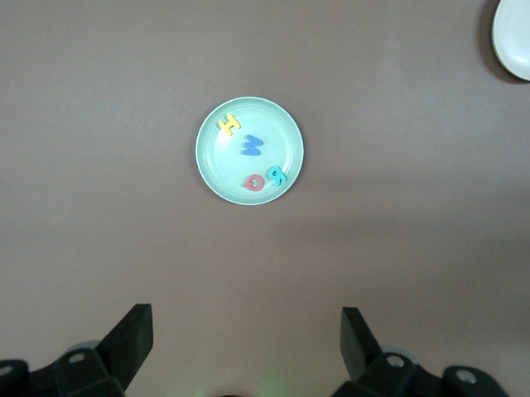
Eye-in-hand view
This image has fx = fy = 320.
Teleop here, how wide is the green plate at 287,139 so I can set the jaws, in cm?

Around 20.0 centimetres.

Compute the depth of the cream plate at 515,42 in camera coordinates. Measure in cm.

Around 60.5 centimetres.

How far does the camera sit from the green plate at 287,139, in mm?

Around 607 millimetres.

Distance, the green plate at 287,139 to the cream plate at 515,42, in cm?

Around 47.0 centimetres.

